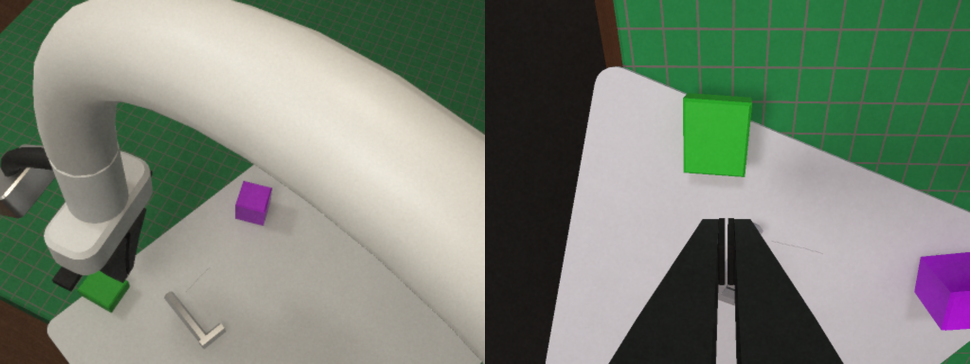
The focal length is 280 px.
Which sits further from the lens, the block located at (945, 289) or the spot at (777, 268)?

the block located at (945, 289)

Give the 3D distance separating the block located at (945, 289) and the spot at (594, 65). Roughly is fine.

84 centimeters

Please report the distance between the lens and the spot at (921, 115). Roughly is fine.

13 centimeters

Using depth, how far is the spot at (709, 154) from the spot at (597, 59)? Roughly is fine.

78 centimeters

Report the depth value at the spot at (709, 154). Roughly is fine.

13 centimeters

